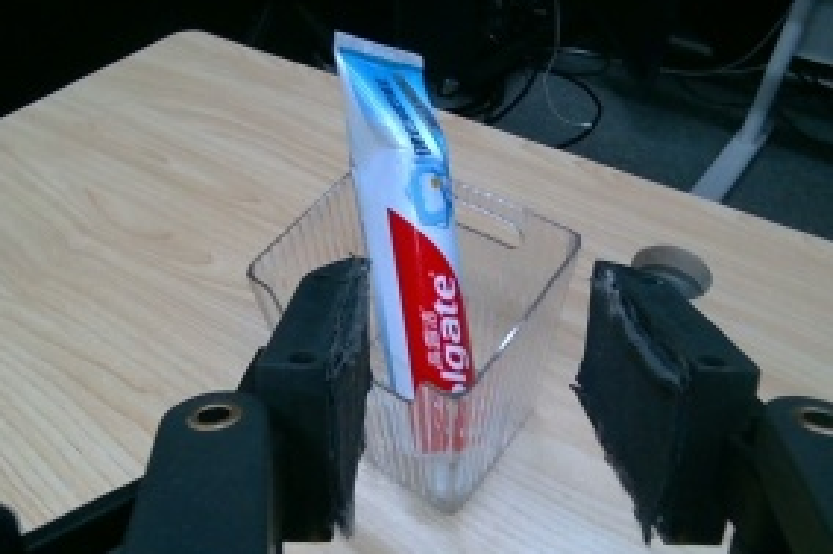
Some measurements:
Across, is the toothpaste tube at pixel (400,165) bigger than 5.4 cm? nope
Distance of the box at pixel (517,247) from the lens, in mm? 280
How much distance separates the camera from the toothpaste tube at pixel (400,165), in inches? 10.4
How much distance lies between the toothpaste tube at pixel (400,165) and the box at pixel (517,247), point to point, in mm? 62
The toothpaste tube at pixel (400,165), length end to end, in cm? 17.5
